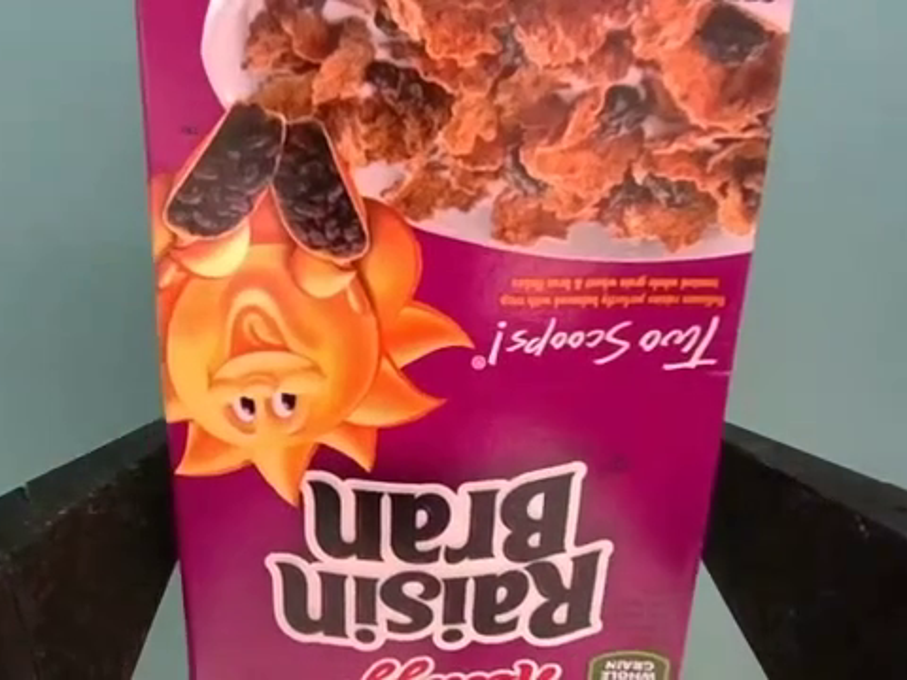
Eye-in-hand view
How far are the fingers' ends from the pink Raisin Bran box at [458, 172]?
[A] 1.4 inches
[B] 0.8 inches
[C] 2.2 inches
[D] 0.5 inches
C
